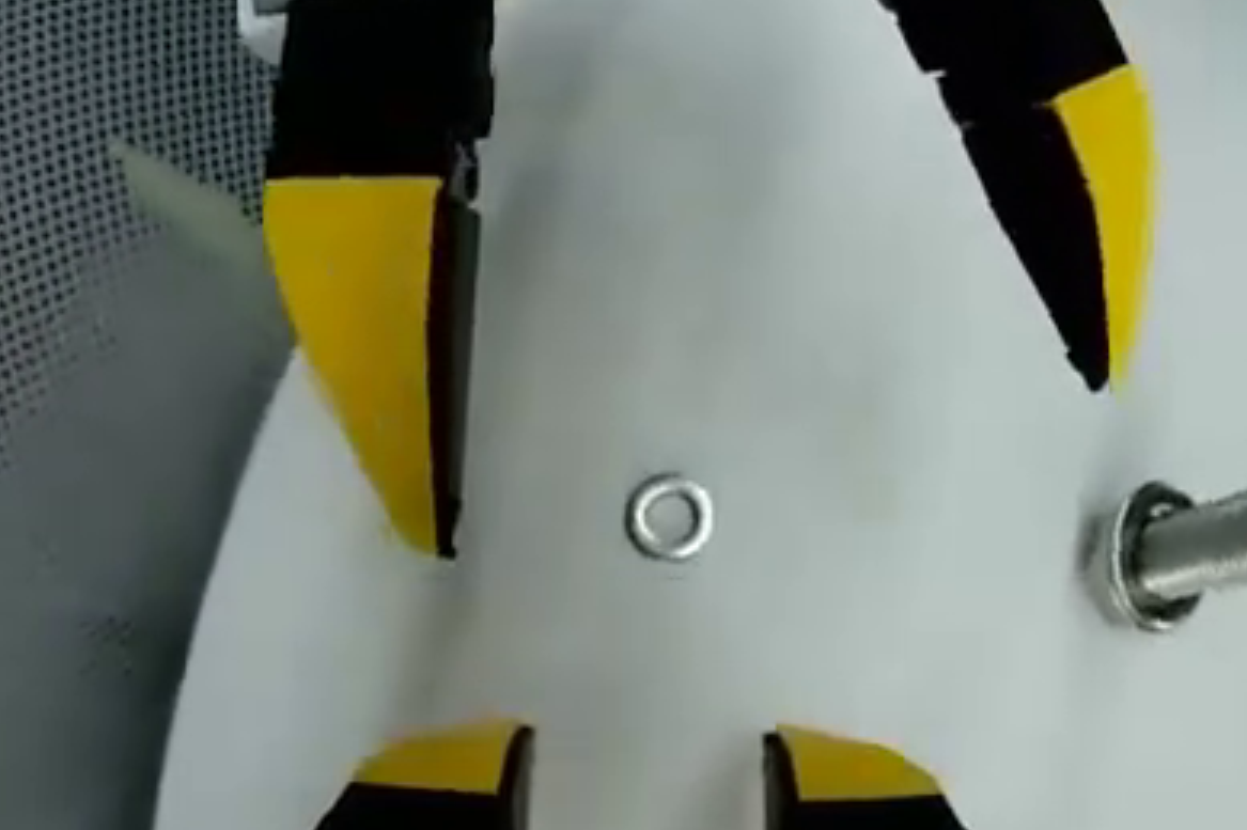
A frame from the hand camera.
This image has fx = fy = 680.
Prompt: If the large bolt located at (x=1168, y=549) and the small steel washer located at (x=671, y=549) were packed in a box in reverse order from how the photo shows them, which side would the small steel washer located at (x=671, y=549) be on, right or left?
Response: right

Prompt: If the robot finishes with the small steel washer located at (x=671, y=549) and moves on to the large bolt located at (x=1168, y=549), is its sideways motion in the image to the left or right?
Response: right

